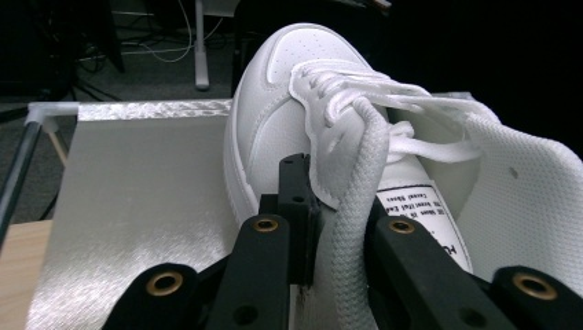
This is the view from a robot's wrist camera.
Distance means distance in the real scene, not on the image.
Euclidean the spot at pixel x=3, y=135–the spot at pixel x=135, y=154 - 143.1 cm.
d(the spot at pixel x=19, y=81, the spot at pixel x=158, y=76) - 57.3 cm.
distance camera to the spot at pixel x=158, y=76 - 160.5 cm.
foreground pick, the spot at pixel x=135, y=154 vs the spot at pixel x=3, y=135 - The spot at pixel x=135, y=154.
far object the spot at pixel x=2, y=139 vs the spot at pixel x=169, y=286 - The spot at pixel x=2, y=139.
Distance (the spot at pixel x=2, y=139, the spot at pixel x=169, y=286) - 160.6 cm.
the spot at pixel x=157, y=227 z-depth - 19.8 cm.
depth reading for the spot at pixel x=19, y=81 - 127.9 cm.
